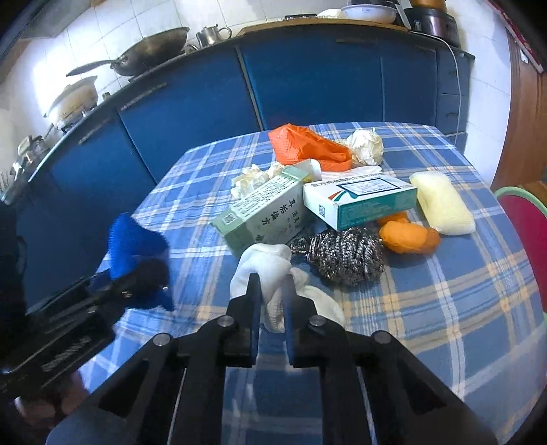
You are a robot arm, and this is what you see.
- What depth would a depth sensor at the camera report for the surface at (240, 402)? Give it in cm. Reply in plain English.
- In this image, the depth of the surface at (240, 402) is roughly 10.6 cm.
- What depth would a depth sensor at the camera report for the surface at (383, 89)? Give it in cm. Reply in plain English.
- In this image, the depth of the surface at (383, 89) is roughly 55.3 cm.
- What depth would a depth sensor at the camera report for the surface at (301, 114)? Give it in cm. Reply in plain English.
- In this image, the depth of the surface at (301, 114) is roughly 57.6 cm.
- What depth would a depth sensor at the camera report for the surface at (293, 64)? Give it in cm. Reply in plain English.
- In this image, the depth of the surface at (293, 64) is roughly 46.0 cm.
- What depth would a depth sensor at the camera report for the surface at (218, 236)? Give it in cm. Reply in plain English.
- In this image, the depth of the surface at (218, 236) is roughly 22.5 cm.
